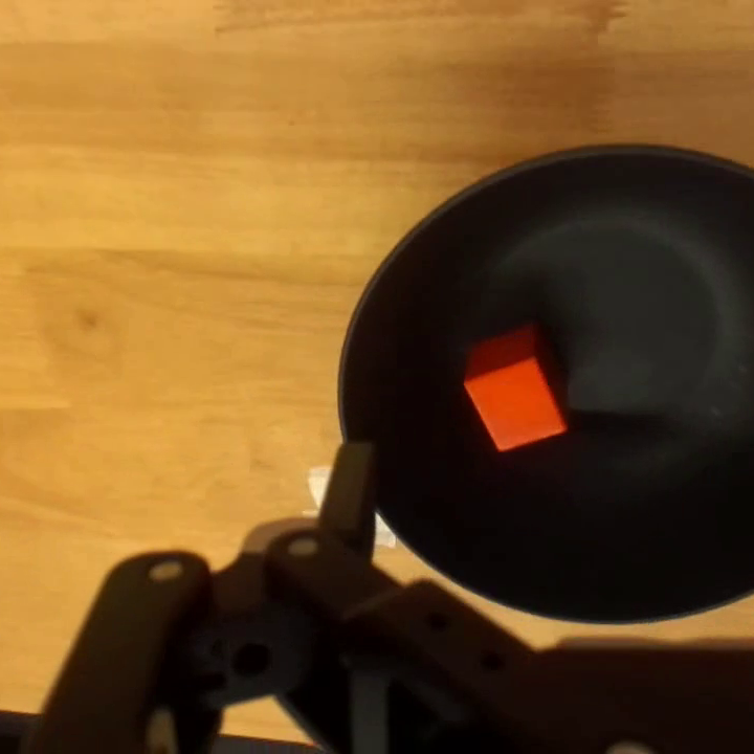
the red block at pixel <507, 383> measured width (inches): 1.1
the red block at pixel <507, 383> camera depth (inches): 10.6
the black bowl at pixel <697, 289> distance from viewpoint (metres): 0.278
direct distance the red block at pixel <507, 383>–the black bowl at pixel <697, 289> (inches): 3.1
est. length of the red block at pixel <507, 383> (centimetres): 4.2
